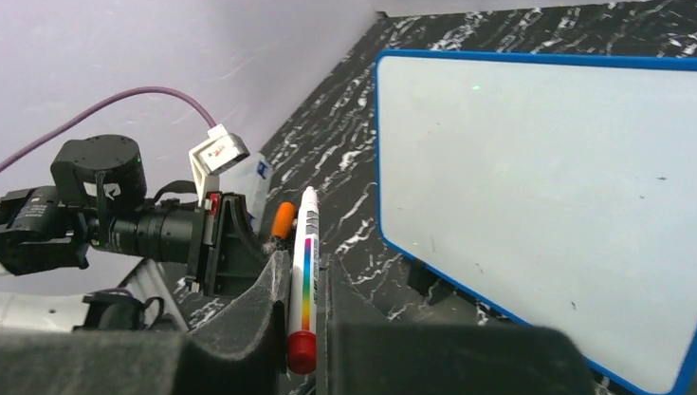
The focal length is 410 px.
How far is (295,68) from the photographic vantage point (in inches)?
35.18

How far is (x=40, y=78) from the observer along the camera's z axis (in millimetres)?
639

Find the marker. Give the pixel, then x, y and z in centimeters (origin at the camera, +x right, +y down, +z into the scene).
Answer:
[307, 233], at (-1.7, 1.5, 16.8)

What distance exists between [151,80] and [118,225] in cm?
45.4

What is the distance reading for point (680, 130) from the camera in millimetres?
222

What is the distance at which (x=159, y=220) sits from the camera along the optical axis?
383 mm

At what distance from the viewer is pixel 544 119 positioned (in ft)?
0.925

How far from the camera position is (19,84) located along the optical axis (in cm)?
62.5

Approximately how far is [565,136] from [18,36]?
758mm

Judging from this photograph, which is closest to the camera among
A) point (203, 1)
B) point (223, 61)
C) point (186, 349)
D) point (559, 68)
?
point (186, 349)

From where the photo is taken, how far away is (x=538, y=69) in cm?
27.8

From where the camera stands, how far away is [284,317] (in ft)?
0.296

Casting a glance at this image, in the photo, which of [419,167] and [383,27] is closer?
[419,167]

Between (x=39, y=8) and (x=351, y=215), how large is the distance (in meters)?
0.575

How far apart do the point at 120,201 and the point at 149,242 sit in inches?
1.84

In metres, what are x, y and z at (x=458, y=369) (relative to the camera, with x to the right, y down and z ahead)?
(0.008, 0.013, 0.031)

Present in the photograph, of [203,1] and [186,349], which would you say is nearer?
[186,349]

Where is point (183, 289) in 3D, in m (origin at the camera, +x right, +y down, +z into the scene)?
(-0.284, 0.157, 0.686)
